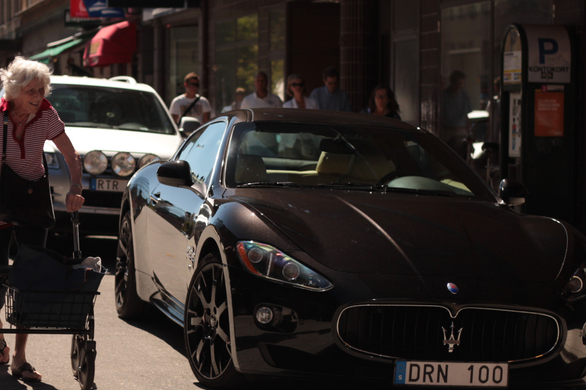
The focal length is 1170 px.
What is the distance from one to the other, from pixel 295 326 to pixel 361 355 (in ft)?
1.09

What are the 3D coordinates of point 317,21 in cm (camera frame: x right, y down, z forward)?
(42, -301, 2027)

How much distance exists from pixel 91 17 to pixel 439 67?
1750 centimetres

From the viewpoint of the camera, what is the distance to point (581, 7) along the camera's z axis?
12257 millimetres

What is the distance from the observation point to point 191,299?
610cm

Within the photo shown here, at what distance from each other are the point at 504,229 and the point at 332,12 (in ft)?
47.9

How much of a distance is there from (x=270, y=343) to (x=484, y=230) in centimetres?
128

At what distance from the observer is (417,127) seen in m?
7.33

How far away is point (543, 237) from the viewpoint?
19.5ft

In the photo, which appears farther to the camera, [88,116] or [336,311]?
[88,116]

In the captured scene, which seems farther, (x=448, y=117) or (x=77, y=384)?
(x=448, y=117)

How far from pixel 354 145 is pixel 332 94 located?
29.3 ft

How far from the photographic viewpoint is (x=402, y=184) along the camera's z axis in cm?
668

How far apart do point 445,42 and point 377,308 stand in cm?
1032

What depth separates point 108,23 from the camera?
3381 centimetres

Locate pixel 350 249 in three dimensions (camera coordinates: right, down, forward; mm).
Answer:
(271, 261, 5537)

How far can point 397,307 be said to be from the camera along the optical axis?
5.37 meters

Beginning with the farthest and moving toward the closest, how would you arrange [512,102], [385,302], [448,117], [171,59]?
[171,59] → [448,117] → [512,102] → [385,302]

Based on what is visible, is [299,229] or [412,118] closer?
[299,229]

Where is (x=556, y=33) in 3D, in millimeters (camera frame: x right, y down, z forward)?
(2701, -1659, 12045)

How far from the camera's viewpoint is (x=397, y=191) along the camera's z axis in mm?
6593

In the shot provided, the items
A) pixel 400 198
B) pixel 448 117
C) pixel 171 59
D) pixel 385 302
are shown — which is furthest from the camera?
pixel 171 59

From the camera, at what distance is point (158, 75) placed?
29.7 m
